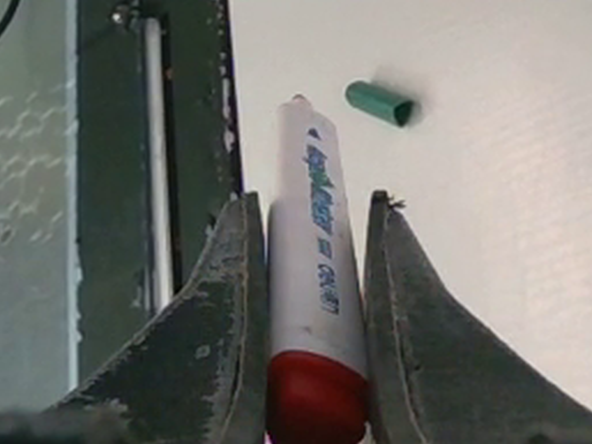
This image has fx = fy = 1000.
the depth at the point at (x=399, y=72)? Roughly is fine. Answer: about 17 inches
Check which of the point at (x=180, y=245) and the point at (x=510, y=240) is farther from the camera. Answer: the point at (x=180, y=245)
Tell me the distance between the camera and the point at (x=342, y=366). Roughly is fine. Answer: about 4 inches
How far is the point at (x=510, y=240) to the point at (x=180, y=245)? Roughly is fine. Answer: about 7 inches
Is the camera closer to the point at (x=454, y=286) than to the point at (x=471, y=403)? True or false? Answer: false
What is the distance between the camera and the point at (x=286, y=341)? Roughly is fine. Answer: about 4 inches
How far does the point at (x=471, y=403) sit from the point at (x=454, y=286)? Roughly is fine. Answer: about 12 inches
